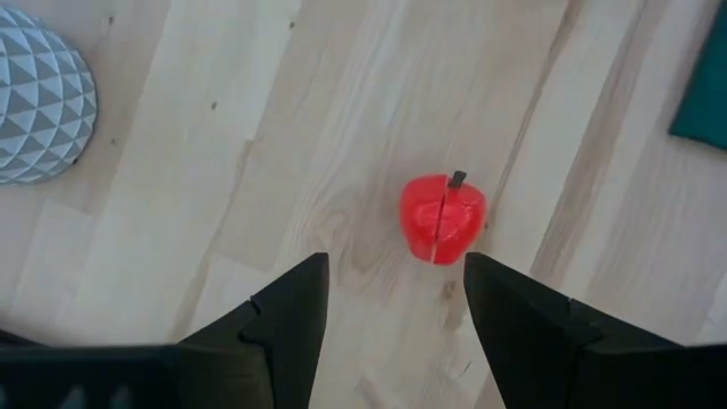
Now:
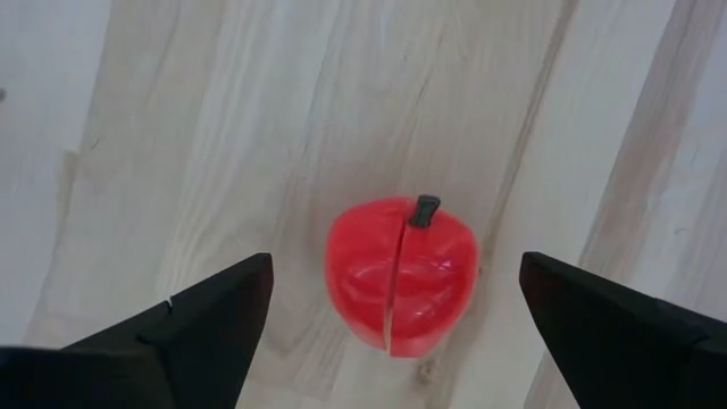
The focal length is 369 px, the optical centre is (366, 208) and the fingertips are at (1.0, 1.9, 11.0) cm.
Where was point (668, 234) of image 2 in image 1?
[604, 213]
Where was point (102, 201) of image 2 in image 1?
[263, 171]
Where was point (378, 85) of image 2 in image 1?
[432, 110]
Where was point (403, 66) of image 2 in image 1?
[447, 101]
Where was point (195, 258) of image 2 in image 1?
[313, 210]
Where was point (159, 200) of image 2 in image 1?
[296, 173]
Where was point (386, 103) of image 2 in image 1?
[436, 121]
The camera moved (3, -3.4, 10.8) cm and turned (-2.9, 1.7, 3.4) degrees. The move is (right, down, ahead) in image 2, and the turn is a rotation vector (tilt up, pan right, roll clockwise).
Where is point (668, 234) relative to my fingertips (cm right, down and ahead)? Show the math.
In image 1: (604, 213)
Lens distortion: small
Corrected for the turn = (604, 213) rotated by (2.9, -1.7, -3.4) degrees = (588, 181)
Disparity in x = 588 - 668 = -80 px
Pixels from centre = 588 - 366 = 222 px
Depth = (focal length * move right - pixels from centre * move ahead) / disparity = (369 * 3 - 222 * 10.8) / (-80) = (1107 - 2397.6) / (-80) = -1290.6 / (-80) = 16.1 cm
Right of the camera: about 13.4 cm
Down from the camera: about 1.2 cm
From the fingertips = (right, down, depth) - fingertips = (13.4, 1.2, 16.1) - (1.0, 1.9, 11.0) = (12.4, -0.7, 5.1) cm
Would closing now pinch that exact spot? no
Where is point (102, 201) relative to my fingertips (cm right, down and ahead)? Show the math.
In image 1: (263, 171)
Lens distortion: small
Corrected for the turn = (263, 171) rotated by (2.9, -1.7, -3.4) degrees = (248, 158)
Disparity in x = 248 - 102 = 146 px
Pixels from centre = 248 - 366 = -118 px
Depth = (focal length * move right - pixels from centre * move ahead) / disparity = (369 * 3 - (-118) * 10.8) / 146 = (1107 - (-1274.4)) / 146 = 2381.4 / 146 = 16.3 cm
Right of the camera = (x - centre x) * depth / focal length = (102 - 366) * 16.3 / 369 = -11.7 cm
Down from the camera = (y - centre y) * depth / focal length = (201 - 208) * 16.3 / 369 = -0.3 cm
From the fingertips = (right, down, depth) - fingertips = (-11.7, -0.3, 16.3) - (1.0, 1.9, 11.0) = (-12.7, -2.2, 5.3) cm
Would closing now pinch that exact spot? no
